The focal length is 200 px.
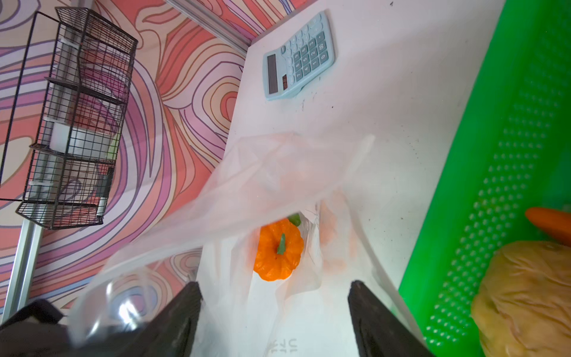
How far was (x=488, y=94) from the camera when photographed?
0.115 metres

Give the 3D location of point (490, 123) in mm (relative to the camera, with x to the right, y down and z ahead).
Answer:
(125, -29, 114)

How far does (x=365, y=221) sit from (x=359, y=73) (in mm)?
203

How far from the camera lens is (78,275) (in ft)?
1.662

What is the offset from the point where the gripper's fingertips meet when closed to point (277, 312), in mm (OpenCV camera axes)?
(6, 161, 239)

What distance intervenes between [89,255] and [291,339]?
21.56 inches

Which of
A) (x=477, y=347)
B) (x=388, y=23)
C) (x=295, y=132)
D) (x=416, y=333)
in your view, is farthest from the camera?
(x=295, y=132)

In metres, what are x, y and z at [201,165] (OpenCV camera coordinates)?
(-0.236, -0.036, 0.650)

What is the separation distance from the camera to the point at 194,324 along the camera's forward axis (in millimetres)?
87

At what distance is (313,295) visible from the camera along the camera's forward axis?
11.34 inches

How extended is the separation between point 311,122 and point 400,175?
17.3 cm

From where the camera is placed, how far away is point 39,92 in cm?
41.5

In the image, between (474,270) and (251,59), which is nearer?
(474,270)

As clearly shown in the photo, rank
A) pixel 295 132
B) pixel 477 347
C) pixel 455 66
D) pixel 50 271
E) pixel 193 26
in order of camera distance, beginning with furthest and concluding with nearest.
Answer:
pixel 193 26 → pixel 50 271 → pixel 295 132 → pixel 455 66 → pixel 477 347

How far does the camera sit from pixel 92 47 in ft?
1.473

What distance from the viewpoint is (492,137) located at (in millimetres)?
115

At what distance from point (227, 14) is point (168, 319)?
0.705m

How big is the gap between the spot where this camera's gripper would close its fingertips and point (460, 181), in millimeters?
125

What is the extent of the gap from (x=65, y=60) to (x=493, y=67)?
26.23 inches

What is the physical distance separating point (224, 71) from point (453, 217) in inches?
27.13

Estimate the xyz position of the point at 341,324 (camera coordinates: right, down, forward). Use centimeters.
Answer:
(8.5, 17.4, 25.2)

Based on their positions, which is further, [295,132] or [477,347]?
[295,132]

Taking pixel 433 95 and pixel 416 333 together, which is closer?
pixel 416 333

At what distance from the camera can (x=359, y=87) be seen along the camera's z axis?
0.292m

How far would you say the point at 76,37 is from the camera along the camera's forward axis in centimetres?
42.6

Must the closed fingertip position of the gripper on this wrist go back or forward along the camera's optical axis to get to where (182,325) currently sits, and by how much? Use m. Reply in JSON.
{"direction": "back", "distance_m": 0.018}

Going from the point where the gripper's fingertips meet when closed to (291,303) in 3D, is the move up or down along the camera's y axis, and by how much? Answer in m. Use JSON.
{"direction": "down", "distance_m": 0.136}
